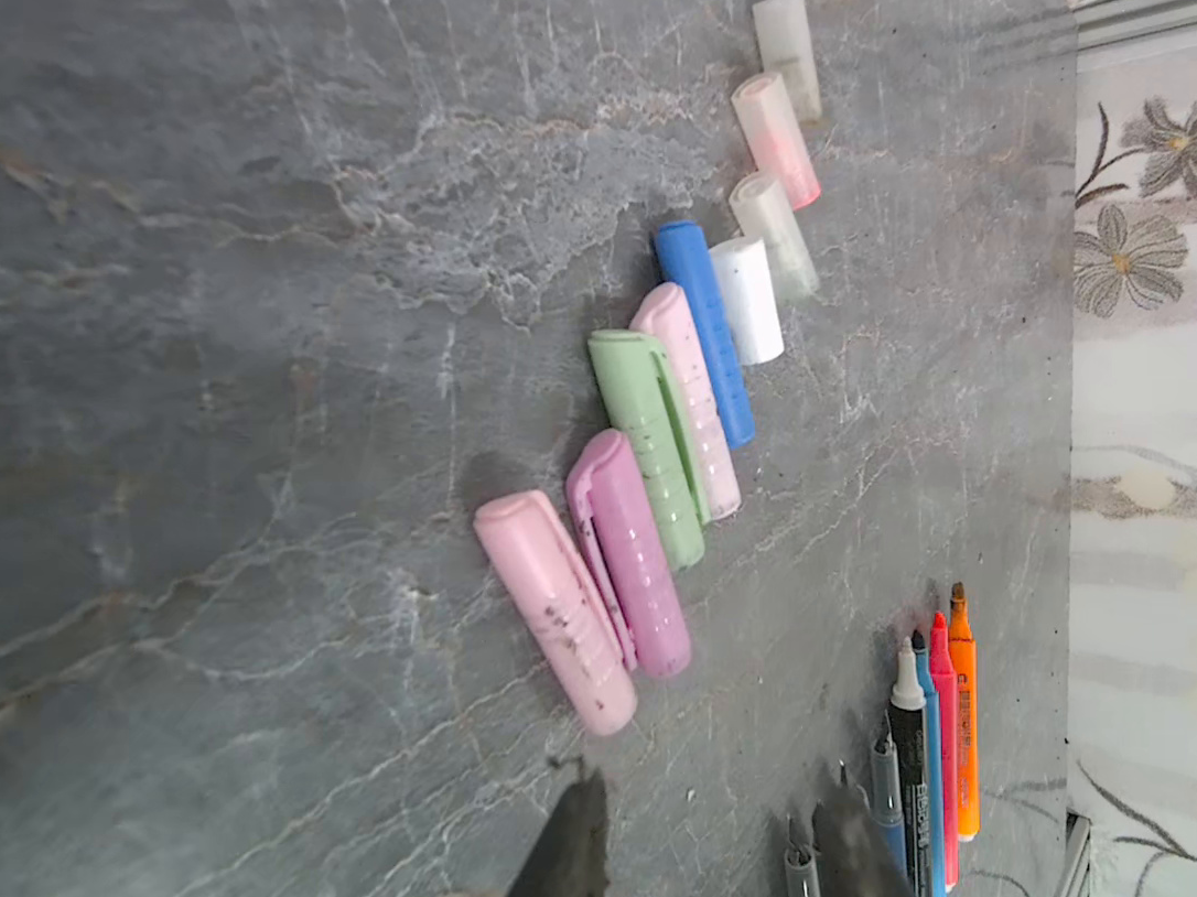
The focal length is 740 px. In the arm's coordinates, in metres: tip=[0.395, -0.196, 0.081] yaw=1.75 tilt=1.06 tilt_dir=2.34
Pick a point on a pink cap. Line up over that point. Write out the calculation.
Pink cap: pixel (553, 625)
Going straight down, the gripper lands at: (408, 707)
Error right in the image ≈ 0.024 m
Error up in the image ≈ 0.010 m
Image right, in the arm's axes = (cos(yaw), sin(yaw)) = (cos(1.75), sin(1.75)) = (-0.178, 0.984)
Image up, in the arm's axes = (-sin(yaw), cos(yaw)) = (-0.984, -0.178)
Move = error right × image right + error up × image up = 0.024 × (-0.178, 0.984) + 0.010 × (-0.984, -0.178) = (-0.014, 0.022) m
New position = tip + move = (0.395, -0.196) + (-0.014, 0.022) = (0.381, -0.174) m
Distance to move = √((-0.014)² + 0.022²) = 0.026 m
Lined up before the move (within 0.02 m)? 0.026 ≥ 0.02, so no
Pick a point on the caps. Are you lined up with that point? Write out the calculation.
Caps: pixel (651, 453)
Going straight down, the gripper lands at: (408, 707)
Error right in the image ≈ 0.053 m
Error up in the image ≈ 0.041 m
Image right, in the arm's axes = (cos(yaw), sin(yaw)) = (cos(1.75), sin(1.75)) = (-0.178, 0.984)
Image up, in the arm's axes = (-sin(yaw), cos(yaw)) = (-0.984, -0.178)
Move = error right × image right + error up × image up = 0.053 × (-0.178, 0.984) + 0.041 × (-0.984, -0.178) = (-0.050, 0.045) m
New position = tip + move = (0.395, -0.196) + (-0.050, 0.045) = (0.345, -0.151) m
Distance to move = √((-0.050)² + 0.045²) = 0.067 m
Lined up (within 0.02 m)? 0.067 ≥ 0.02, so no
